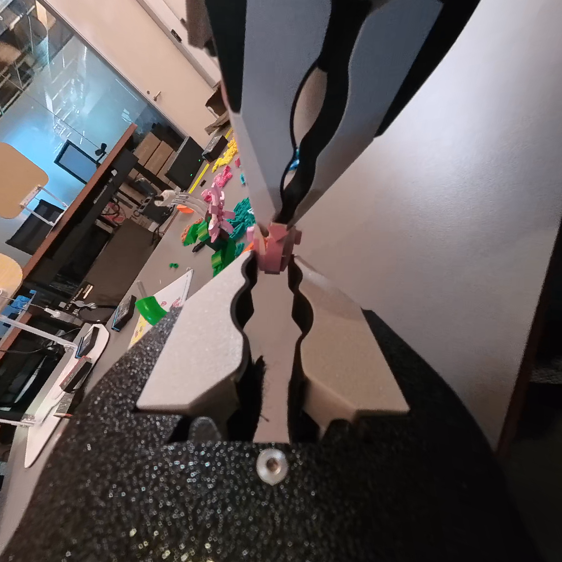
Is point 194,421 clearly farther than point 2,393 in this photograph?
No

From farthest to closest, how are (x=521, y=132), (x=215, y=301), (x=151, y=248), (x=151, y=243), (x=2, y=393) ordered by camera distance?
(x=2, y=393) → (x=151, y=243) → (x=151, y=248) → (x=521, y=132) → (x=215, y=301)

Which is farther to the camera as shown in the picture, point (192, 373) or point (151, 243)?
point (151, 243)

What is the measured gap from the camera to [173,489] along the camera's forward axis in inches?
1.80

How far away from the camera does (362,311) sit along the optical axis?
3.73 inches

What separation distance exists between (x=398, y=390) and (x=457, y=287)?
0.301 feet

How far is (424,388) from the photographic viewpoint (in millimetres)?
70

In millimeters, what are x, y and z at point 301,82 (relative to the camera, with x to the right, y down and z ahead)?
(6, -66, 89)

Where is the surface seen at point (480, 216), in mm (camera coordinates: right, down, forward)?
(106, -34, 146)

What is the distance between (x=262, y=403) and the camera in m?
0.174

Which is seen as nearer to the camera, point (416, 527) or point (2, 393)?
point (416, 527)

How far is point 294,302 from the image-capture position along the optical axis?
0.109 metres

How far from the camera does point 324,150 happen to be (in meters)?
0.106

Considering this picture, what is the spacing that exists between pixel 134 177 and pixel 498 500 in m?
4.364

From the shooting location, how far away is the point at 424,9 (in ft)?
0.277

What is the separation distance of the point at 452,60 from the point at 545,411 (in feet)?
0.932

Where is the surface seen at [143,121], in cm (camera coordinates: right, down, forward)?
(-189.2, -218.6, 354.6)

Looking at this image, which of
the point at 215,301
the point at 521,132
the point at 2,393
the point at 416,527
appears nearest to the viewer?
the point at 416,527

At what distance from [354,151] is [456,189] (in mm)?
91

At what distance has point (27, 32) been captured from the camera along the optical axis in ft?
9.009

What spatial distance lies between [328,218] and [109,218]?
379.3cm

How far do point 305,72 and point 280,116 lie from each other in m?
0.014

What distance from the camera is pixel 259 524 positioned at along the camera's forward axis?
0.043m
